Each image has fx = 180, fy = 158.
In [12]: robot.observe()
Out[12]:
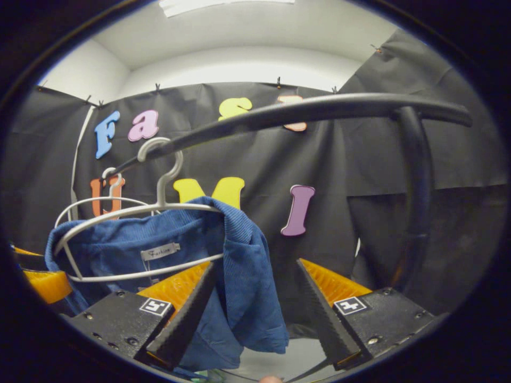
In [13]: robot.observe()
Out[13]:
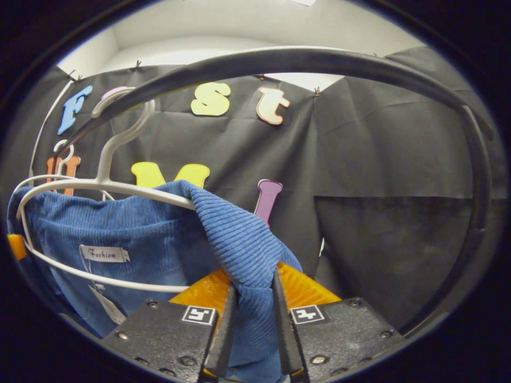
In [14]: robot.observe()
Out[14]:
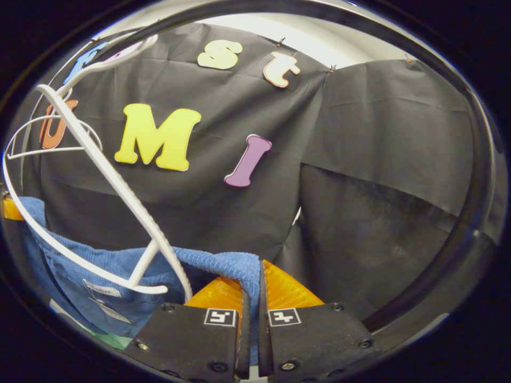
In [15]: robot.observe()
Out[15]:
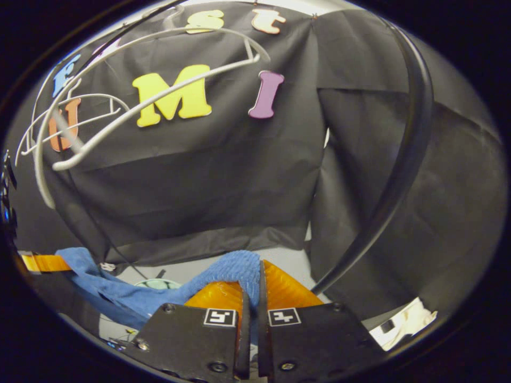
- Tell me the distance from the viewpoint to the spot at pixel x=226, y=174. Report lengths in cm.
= 91.6
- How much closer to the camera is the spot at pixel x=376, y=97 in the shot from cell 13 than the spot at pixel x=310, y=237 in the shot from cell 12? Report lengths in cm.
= 33.4
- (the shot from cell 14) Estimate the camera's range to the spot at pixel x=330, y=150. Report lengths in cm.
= 70.6
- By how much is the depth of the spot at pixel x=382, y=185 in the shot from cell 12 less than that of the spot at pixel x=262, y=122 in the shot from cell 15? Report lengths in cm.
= 21.1
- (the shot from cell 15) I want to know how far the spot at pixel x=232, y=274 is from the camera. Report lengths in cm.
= 10.8
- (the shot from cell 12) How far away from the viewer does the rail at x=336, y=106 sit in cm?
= 8.2
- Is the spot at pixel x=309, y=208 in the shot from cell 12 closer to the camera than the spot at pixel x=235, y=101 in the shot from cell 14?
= No
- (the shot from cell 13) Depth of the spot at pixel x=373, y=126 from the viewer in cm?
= 53.2
